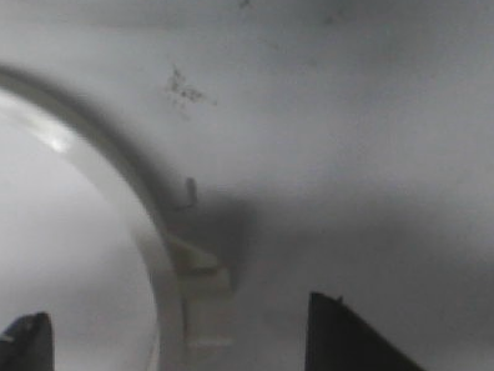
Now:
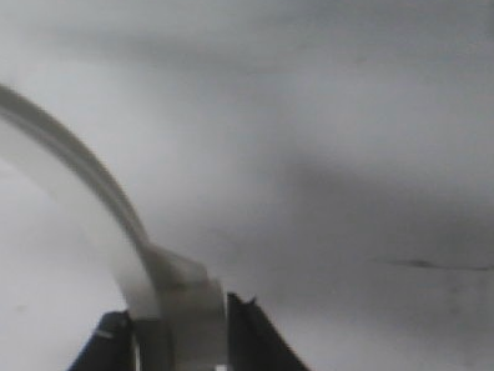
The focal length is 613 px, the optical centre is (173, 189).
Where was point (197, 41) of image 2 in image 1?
out of view
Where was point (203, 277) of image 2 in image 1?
moved
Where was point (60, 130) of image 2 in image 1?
moved
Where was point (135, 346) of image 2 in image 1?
on the gripper
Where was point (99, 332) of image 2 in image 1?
on the gripper
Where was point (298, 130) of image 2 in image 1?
out of view
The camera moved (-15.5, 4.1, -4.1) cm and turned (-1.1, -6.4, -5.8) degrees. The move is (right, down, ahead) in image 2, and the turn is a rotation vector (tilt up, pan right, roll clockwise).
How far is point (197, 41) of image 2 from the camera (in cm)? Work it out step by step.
In image 1: out of view, so can't triangulate
Depth by eye ≈ 20.5 cm
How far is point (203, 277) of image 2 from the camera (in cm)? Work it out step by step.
In image 1: it moved, so can't triangulate
Depth by eye ≈ 11.5 cm
